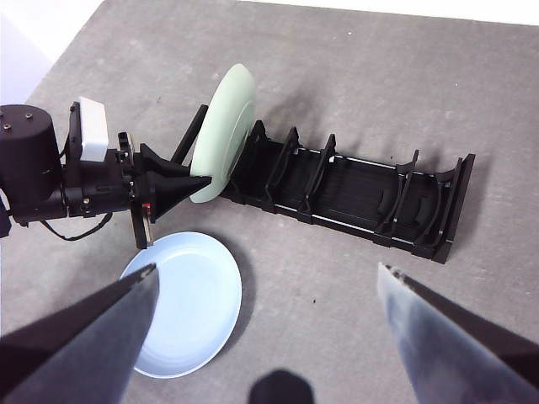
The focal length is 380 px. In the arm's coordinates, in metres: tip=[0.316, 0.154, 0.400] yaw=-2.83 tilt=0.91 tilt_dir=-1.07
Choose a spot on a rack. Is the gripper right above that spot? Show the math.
Rack: at (354, 190)
Where the gripper would land: (347, 376)
Gap right in the image ≈ 0.032 m
Gap up in the image ≈ 0.244 m
Image right, in the arm's axes = (cos(yaw), sin(yaw)) = (cos(-2.83), sin(-2.83)) = (-0.952, -0.307)
Image up, in the arm's axes = (-sin(yaw), cos(yaw)) = (0.307, -0.952)
Move = gap right · image right + gap up · image up = 0.032 · (-0.952, -0.307) + 0.244 · (0.307, -0.952) = (0.044, -0.242) m
Target = tip + move = (0.316, 0.154) + (0.044, -0.242) = (0.360, -0.088) m
Length of the move = √(0.044² + (-0.242)²) = 0.246 m
Lined up (within 0.02 m)? 0.246 ≥ 0.02, so no
